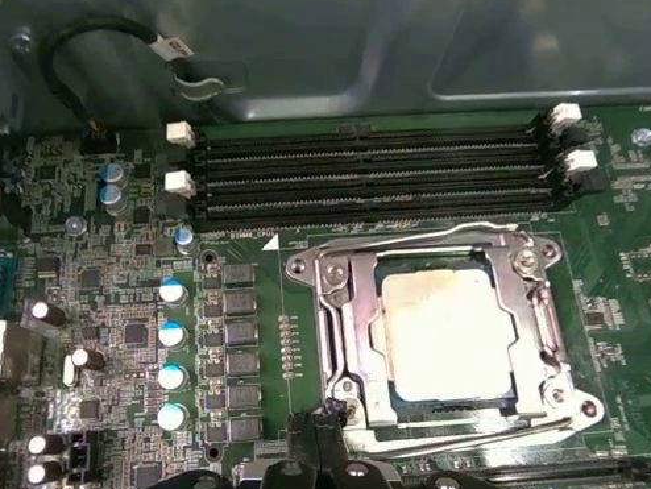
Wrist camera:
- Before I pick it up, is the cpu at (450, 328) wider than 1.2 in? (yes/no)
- Yes.
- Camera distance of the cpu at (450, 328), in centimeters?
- Around 17.9 cm.
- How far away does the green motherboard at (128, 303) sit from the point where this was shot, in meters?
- Somewhere near 0.188 m.
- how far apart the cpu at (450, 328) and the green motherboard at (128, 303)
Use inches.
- About 4.5 in.
